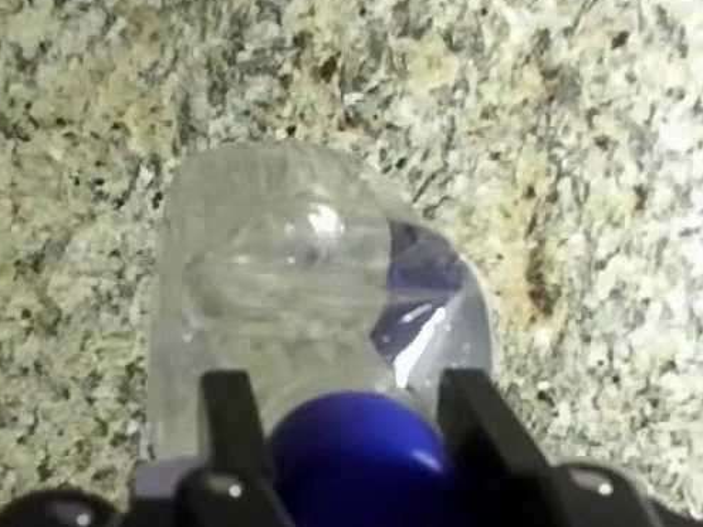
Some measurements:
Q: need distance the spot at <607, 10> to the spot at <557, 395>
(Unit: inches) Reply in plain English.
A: The distance of the spot at <607, 10> from the spot at <557, 395> is about 6.3 inches.
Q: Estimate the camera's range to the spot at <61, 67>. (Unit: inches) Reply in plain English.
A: Seen from the camera, the spot at <61, 67> lies at a depth of 16.0 inches.
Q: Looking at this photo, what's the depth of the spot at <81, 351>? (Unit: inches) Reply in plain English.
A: The distance from the camera to the spot at <81, 351> is 16.5 inches.
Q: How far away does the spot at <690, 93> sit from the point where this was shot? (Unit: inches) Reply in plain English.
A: The spot at <690, 93> lies at roughly 18.4 inches from the camera.
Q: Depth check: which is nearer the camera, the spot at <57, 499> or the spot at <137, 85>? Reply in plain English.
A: Measured from the camera, the closer of the spot at <57, 499> and the spot at <137, 85> is the spot at <57, 499>.
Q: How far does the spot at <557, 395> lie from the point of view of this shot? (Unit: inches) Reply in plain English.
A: The spot at <557, 395> is at a depth of 18.4 inches.
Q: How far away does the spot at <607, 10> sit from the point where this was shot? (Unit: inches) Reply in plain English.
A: Measured from the camera, the spot at <607, 10> is 18.0 inches away.
